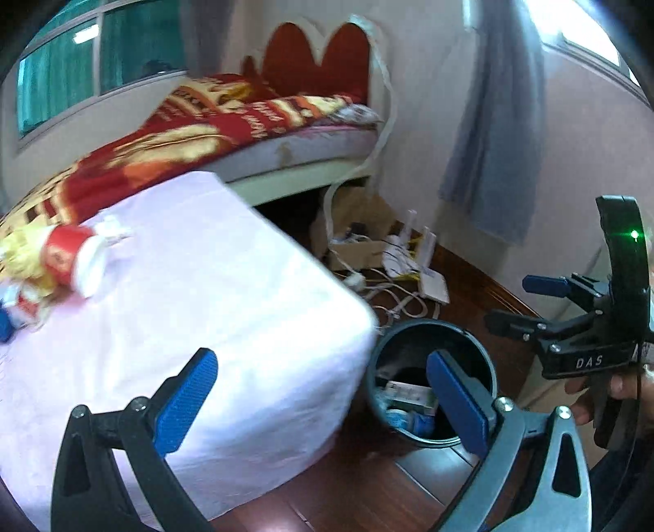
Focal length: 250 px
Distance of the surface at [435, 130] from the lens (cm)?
Looks like 70.5 centimetres.
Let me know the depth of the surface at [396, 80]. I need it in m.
That's 0.701 metres.
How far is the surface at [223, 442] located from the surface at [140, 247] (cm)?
About 26.5 centimetres, straight-line.
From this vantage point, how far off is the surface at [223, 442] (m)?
Maybe 0.132 metres.
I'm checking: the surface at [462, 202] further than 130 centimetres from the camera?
nope
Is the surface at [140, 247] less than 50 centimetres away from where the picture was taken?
yep
